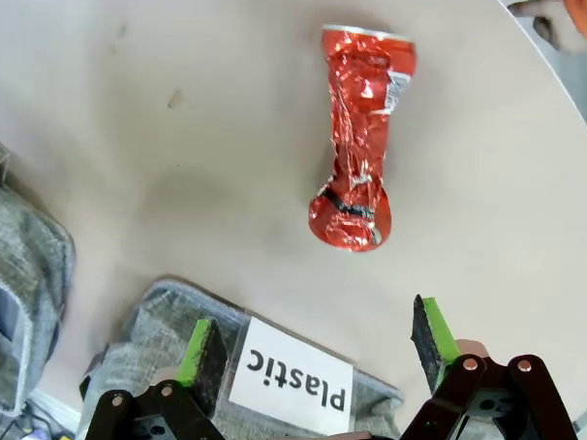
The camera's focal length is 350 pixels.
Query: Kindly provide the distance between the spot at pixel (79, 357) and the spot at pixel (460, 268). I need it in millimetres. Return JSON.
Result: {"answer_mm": 377}
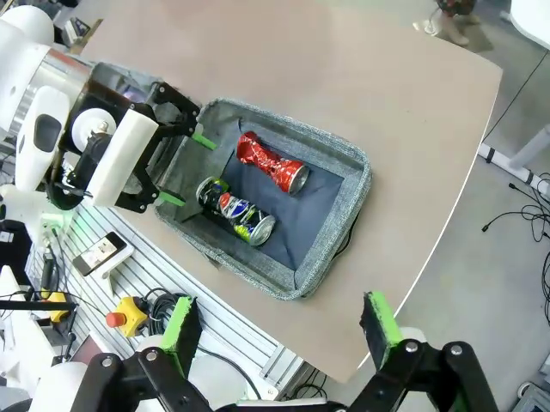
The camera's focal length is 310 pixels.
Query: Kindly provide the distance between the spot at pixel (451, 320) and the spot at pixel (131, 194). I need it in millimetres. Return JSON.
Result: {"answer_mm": 1261}
